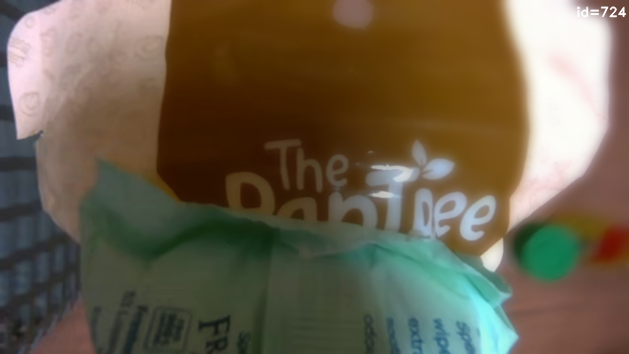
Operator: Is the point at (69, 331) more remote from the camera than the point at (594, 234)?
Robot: Nope.
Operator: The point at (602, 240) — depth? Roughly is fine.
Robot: 47 centimeters.
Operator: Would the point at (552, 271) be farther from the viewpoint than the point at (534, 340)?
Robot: Nope.
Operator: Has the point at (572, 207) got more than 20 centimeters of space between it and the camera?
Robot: Yep.
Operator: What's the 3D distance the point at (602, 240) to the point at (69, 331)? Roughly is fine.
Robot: 74 centimeters.
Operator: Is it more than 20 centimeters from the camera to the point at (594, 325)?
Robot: Yep.
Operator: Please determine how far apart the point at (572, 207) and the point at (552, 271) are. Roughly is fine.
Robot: 14 centimeters.
